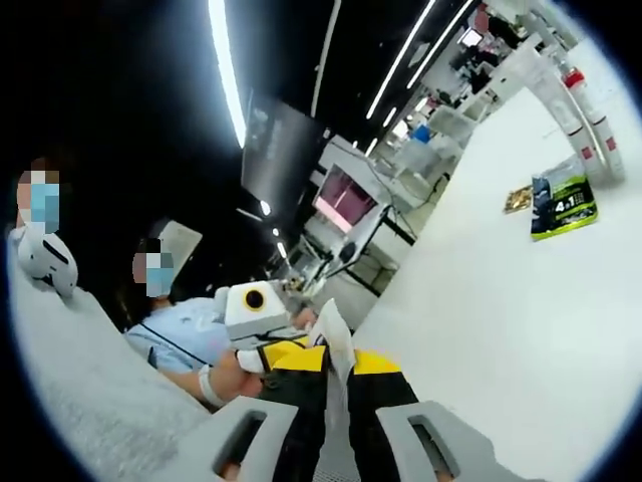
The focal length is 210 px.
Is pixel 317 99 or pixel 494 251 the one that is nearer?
pixel 494 251

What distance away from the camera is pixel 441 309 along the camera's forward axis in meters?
0.304

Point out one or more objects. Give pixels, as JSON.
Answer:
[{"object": "clear crinkled plastic pouch", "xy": [334, 331]}]

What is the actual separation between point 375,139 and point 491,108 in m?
4.117

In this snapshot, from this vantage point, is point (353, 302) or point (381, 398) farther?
point (353, 302)

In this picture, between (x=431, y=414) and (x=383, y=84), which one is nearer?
(x=431, y=414)

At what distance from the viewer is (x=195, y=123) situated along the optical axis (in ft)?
5.193

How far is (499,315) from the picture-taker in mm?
188

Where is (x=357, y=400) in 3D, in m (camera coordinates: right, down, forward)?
(0.009, 0.055, 0.065)

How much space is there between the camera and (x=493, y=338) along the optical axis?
0.175 meters

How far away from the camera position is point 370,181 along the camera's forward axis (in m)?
4.344

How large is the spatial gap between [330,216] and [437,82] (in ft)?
19.339

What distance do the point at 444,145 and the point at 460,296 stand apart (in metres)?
2.497

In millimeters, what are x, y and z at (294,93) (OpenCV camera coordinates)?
(-600, -2360, 2495)

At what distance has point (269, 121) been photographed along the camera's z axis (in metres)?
0.631

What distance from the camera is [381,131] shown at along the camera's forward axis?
4869mm

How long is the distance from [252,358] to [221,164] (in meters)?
2.941

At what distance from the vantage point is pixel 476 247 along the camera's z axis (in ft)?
1.046
